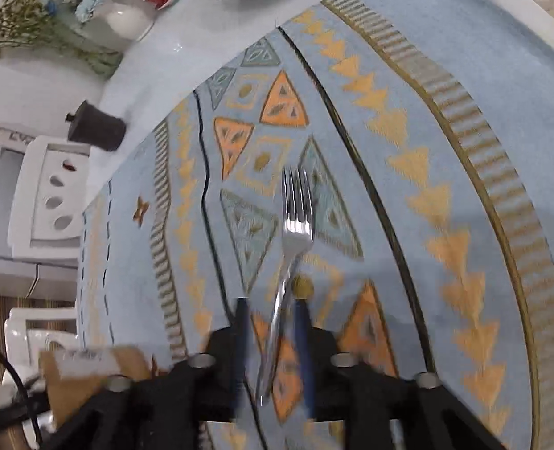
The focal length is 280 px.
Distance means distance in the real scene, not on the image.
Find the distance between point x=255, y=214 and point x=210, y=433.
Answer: 201 mm
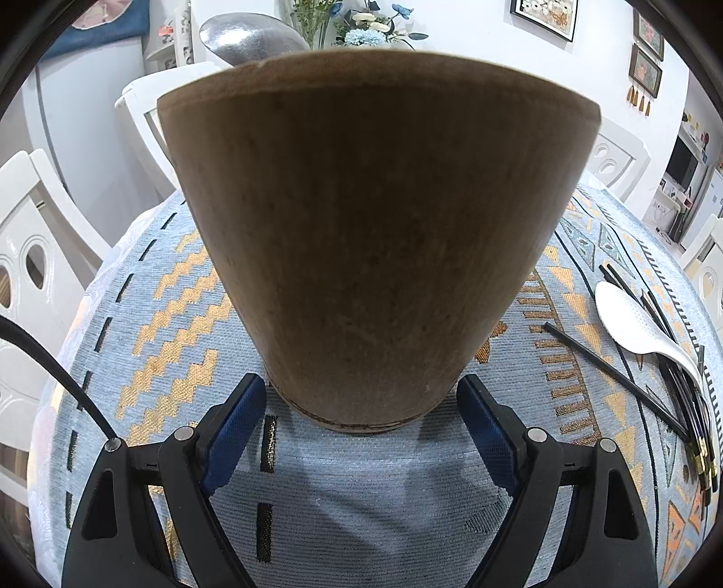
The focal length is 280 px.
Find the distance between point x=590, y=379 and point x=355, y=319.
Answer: 166 mm
